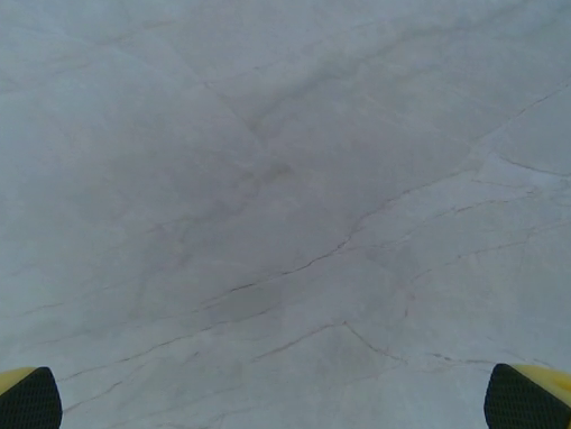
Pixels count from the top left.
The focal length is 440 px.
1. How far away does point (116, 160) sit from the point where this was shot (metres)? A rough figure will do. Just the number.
0.17
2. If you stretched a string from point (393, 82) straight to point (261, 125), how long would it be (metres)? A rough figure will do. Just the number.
0.06
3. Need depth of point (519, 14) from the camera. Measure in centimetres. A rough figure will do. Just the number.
21
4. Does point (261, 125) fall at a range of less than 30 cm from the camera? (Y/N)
Y
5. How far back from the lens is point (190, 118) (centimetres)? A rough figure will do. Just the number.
18
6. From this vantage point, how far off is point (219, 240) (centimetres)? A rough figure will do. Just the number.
17
